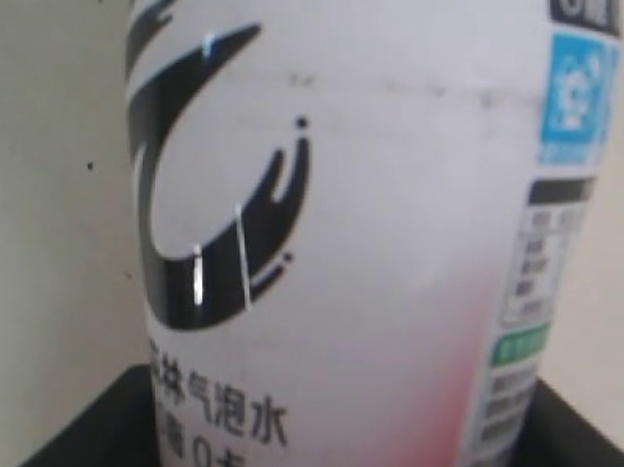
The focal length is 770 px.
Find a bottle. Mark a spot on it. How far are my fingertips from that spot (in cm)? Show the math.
Where the fingertips would meet: at (333, 424), depth ≈ 12.0 cm
Bottle: at (373, 49), depth ≈ 7.6 cm
Forward = object depth − fingertip depth = 7.6 − 12.0 = -4.4 cm
Right of the fingertips ≈ 0.3 cm
Down from the fingertips ≈ -4.9 cm
Distance = √(forward² + right² + down²) = √((-4.4)² + 0.3² + (-4.9)²) = 6.6 cm
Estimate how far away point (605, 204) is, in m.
0.140
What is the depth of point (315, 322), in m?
0.082
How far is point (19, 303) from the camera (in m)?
0.159
